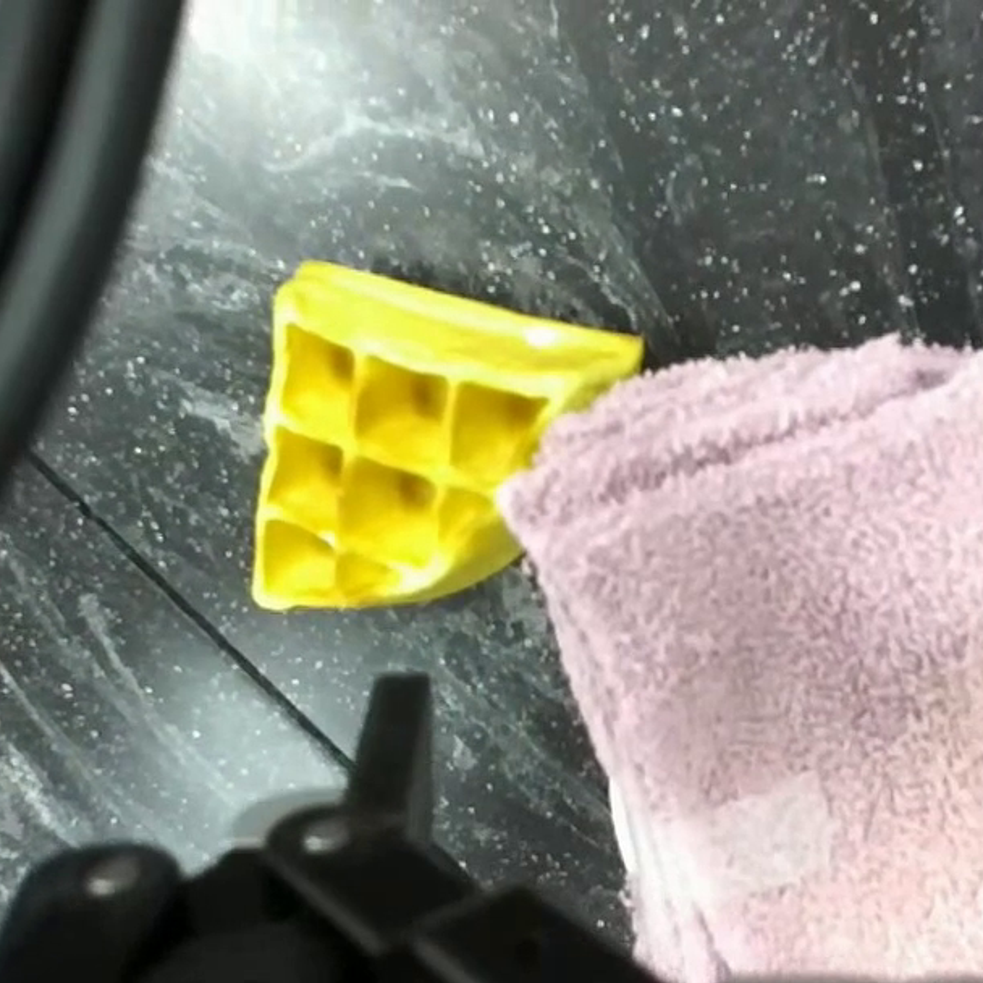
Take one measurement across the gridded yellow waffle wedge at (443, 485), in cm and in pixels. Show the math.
Real size ~ 6.5 cm
Edges: (433, 599), (460, 298)
Apparent size = sqrt((460 - 433)**2 + (599 - 298)**2) = 302 px
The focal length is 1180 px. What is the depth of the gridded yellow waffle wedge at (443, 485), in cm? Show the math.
Depth = focal length * real size / apparent size = 1180 * 6.5 / 302 = 25.4 cm
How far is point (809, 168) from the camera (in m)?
0.23
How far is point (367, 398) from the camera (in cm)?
25.2
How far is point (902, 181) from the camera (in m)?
0.22
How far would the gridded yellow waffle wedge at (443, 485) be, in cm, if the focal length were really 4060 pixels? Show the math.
Depth = focal length * real size / apparent size = 4060 * 6.5 / 302 = 87.4 cm
